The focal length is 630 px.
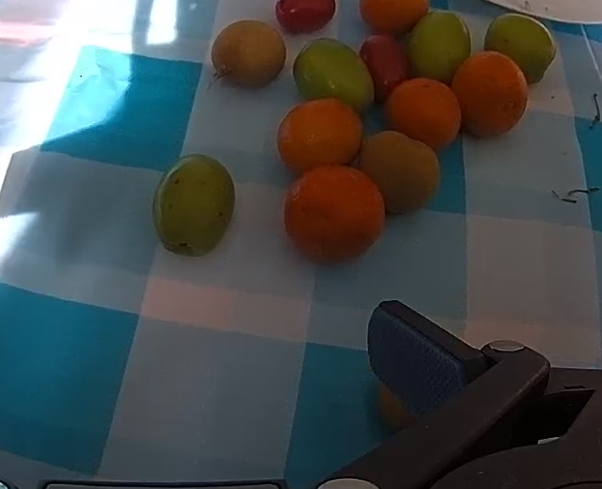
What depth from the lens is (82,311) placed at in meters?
0.206

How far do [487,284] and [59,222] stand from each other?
0.521 feet

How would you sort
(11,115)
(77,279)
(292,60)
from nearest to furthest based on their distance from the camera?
(77,279)
(11,115)
(292,60)

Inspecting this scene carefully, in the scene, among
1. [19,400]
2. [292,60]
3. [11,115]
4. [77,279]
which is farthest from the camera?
[292,60]

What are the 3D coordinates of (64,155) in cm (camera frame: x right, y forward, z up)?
(-9.2, 23.3, 3.4)

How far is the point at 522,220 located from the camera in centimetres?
24.1

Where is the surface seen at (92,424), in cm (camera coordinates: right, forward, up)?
(-6.4, 19.0, -5.9)

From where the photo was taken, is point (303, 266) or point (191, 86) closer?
point (303, 266)

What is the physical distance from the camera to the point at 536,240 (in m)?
0.238

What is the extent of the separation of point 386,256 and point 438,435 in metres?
0.154

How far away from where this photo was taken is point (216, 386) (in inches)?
7.94

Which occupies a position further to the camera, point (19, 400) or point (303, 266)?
point (303, 266)

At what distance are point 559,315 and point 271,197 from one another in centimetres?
11.8

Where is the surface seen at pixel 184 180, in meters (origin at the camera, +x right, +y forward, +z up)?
(-0.039, 0.207, 0.021)

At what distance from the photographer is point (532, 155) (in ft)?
0.839

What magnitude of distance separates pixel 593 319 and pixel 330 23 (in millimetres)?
172

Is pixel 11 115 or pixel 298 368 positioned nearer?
pixel 298 368

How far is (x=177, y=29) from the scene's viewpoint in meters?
0.269

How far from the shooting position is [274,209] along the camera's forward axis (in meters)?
0.232

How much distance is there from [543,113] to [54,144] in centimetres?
21.0

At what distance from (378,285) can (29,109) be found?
0.157 m

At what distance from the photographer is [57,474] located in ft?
0.593

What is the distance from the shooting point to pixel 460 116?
238mm
